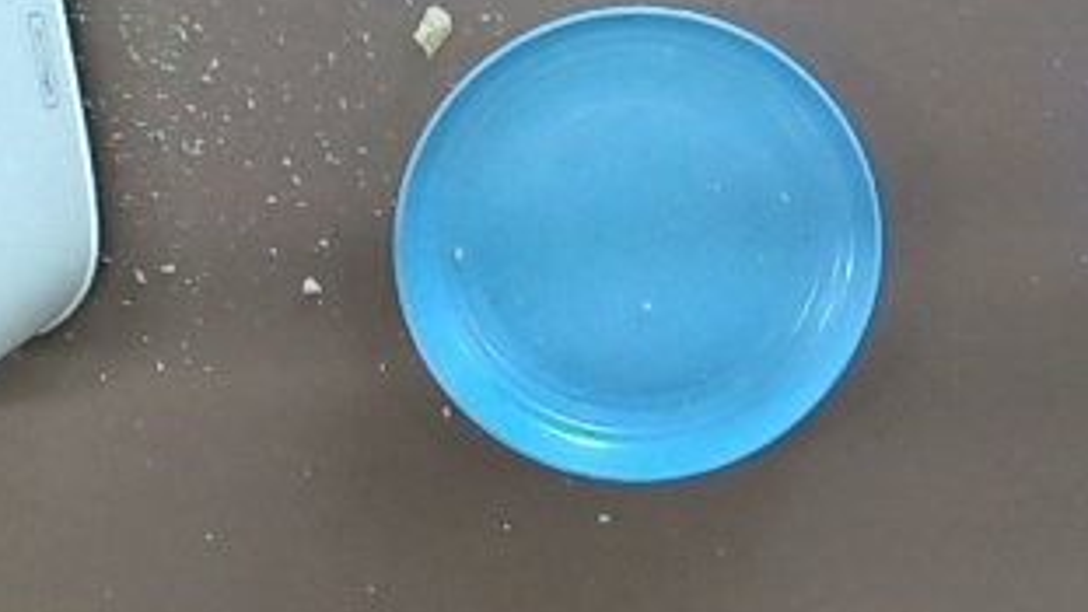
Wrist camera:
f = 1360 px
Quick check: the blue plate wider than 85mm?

Yes

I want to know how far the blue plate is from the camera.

567mm

